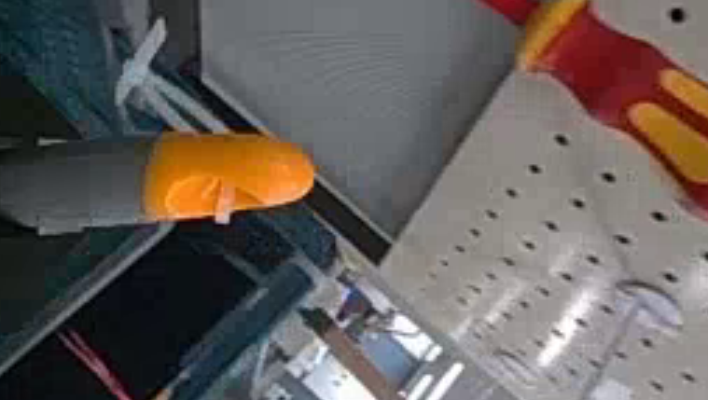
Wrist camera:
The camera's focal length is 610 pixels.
### What depth would a depth sensor at the camera report for the spot at pixel (706,102)?
Estimated at 15.3 cm.

### From this vantage point, how far off is the spot at pixel (689,370)?
Maybe 35.1 cm.

### How far does the spot at pixel (681,317) sit from the spot at pixel (706,102)?
The distance is about 21.1 cm.

